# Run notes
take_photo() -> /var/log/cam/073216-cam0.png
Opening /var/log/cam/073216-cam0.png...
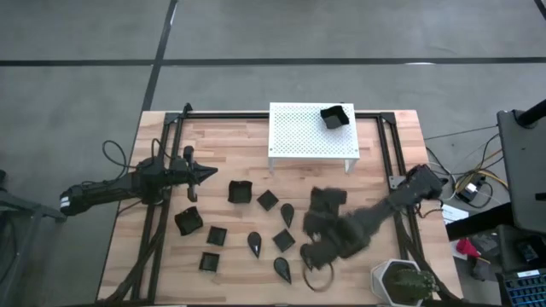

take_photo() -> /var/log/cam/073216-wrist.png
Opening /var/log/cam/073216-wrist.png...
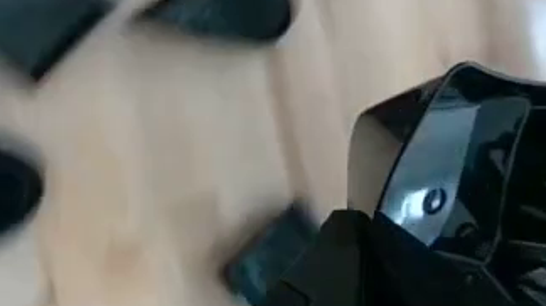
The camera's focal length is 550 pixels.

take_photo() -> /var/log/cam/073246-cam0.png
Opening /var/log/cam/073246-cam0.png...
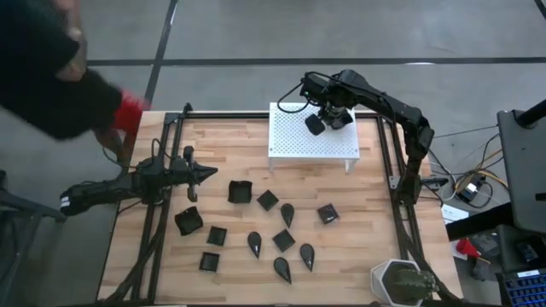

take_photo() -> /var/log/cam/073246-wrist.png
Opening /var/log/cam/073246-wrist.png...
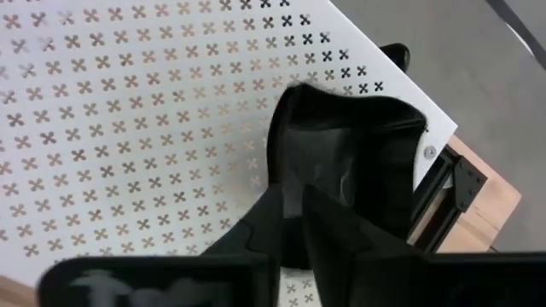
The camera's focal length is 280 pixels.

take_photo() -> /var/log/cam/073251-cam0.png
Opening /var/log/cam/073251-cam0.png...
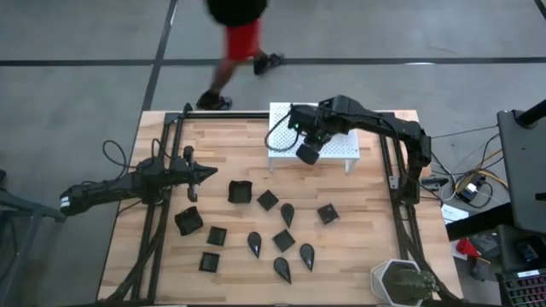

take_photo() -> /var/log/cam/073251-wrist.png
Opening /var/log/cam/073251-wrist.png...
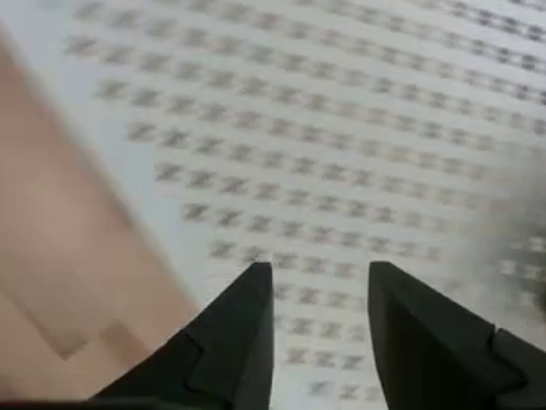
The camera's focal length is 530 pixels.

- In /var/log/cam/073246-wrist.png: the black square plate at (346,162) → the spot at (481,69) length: 64.2in
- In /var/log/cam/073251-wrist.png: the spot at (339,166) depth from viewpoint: 7.4in
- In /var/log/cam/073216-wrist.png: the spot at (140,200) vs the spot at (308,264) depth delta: 8.2in
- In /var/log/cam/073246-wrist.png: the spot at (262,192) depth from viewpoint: 6.8in
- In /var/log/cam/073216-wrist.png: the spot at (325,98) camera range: 12.9in
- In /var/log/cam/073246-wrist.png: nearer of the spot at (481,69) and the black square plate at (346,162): the black square plate at (346,162)
